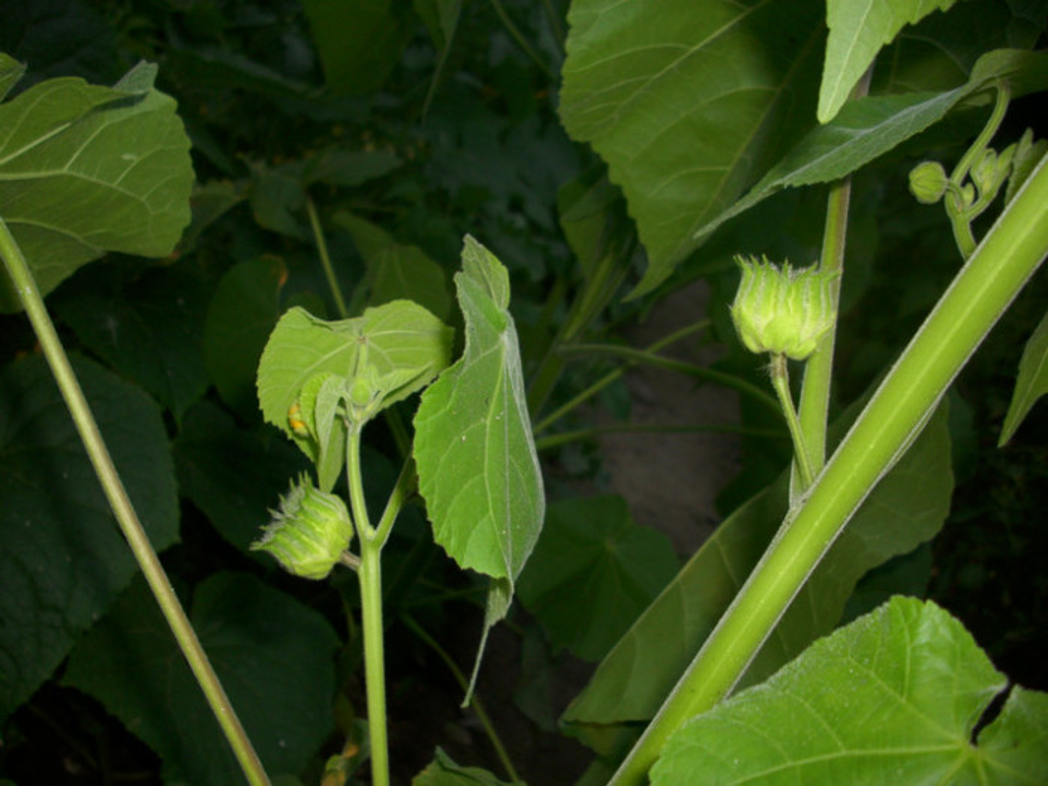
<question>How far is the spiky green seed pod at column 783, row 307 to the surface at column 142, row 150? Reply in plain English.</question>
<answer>Best guess: 19.1 centimetres.</answer>
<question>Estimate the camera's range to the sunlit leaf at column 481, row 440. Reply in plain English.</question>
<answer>I'd say 29.1 centimetres.</answer>
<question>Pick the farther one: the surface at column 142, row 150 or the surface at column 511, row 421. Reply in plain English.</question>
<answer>Probably the surface at column 142, row 150.</answer>
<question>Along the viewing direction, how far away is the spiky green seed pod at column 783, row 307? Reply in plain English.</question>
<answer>Roughly 29.1 centimetres.</answer>
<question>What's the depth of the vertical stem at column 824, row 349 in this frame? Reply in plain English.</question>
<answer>Close to 30.5 centimetres.</answer>
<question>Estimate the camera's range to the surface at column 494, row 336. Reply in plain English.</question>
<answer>Approximately 29.3 centimetres.</answer>
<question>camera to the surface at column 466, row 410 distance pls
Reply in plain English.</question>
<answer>That's 28.5 centimetres.</answer>
